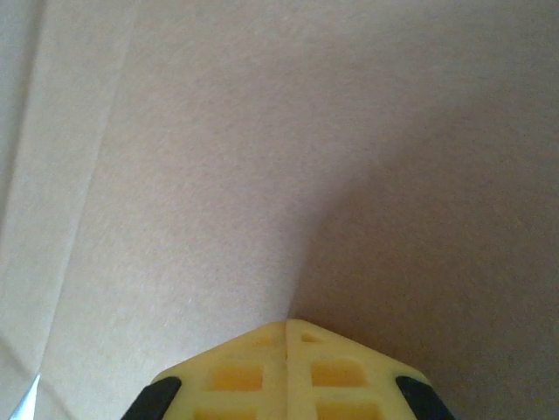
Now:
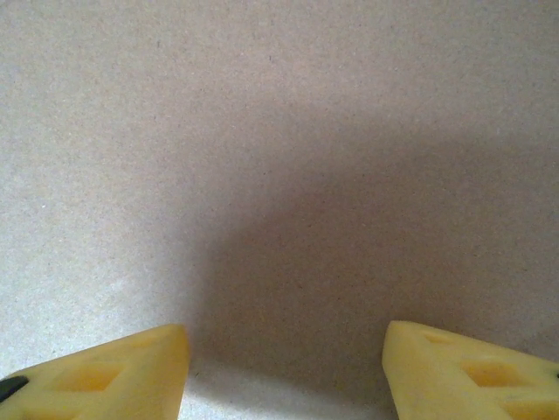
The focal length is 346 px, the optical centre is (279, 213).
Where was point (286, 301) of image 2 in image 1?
[329, 281]
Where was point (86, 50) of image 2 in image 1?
[99, 110]
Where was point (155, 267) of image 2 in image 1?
[201, 282]
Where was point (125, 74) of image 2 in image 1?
[130, 117]
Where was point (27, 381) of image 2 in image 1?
on the gripper
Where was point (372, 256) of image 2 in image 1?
[404, 203]
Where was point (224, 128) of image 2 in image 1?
[219, 128]
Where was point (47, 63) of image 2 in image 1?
[78, 134]
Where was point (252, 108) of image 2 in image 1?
[237, 97]
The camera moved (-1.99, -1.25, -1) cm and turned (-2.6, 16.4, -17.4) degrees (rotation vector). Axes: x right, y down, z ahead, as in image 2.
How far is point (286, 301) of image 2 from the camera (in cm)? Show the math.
Same point in image 1: (329, 281)
Lens distortion: small
Without the rotation = (329, 281) rotated by (2.6, -16.4, 17.4) degrees = (210, 262)
Disparity in x = 210 - 286 = -76 px
Pixels from centre = 210 - 279 = -69 px
Depth = (focal length * move right - pixels from centre * move ahead) / disparity = (346 * (-1.99) - (-69) * (-1)) / (-76) = (-688.54 - 69) / (-76) = -757.54 / (-76) = 10.0 cm
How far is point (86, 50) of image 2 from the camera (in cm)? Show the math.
Same point in image 1: (99, 110)
Lens distortion: small
Without the rotation = (99, 110) rotated by (2.6, -16.4, 17.4) degrees = (-2, -9)
Disparity in x = -2 - 86 = -88 px
Pixels from centre = -2 - 279 = -281 px
Depth = (focal length * move right - pixels from centre * move ahead) / disparity = (346 * (-1.99) - (-281) * (-1)) / (-88) = (-688.54 - 281) / (-88) = -969.54 / (-88) = 11.0 cm
